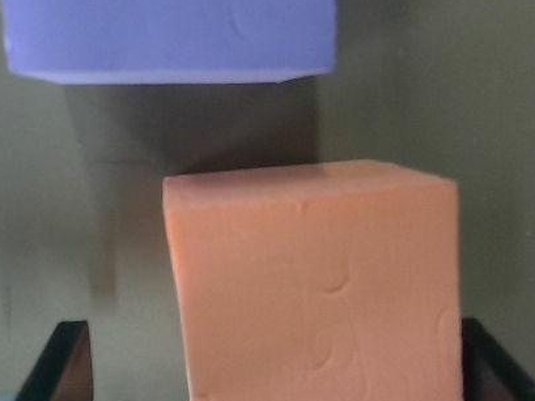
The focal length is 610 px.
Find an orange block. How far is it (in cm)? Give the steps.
Position in the image: (318, 272)
Opposite edges: (184, 341), (457, 313)
Size in the image = √((457 - 184)² + (341 - 313)²) = 274 px
Physical size ≈ 5.6 cm
Distance from the camera = focal length · physical size / size in the image = 610 · 5.6 / 274 = 12.5 cm
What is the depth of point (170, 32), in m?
0.12
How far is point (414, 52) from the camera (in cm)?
18.3
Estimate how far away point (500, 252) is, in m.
0.19
